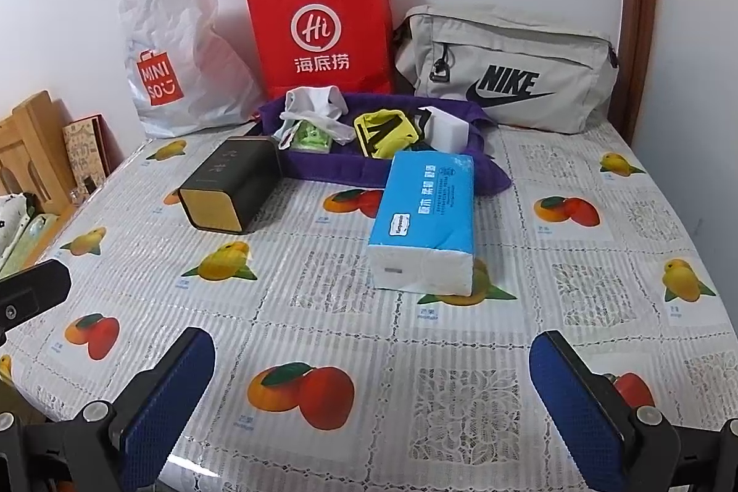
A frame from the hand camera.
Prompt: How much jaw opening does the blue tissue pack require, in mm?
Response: I'd estimate 84 millimeters.

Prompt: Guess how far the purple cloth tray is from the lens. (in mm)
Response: The depth is 468 millimeters.

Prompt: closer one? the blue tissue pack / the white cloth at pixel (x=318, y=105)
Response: The blue tissue pack is closer.

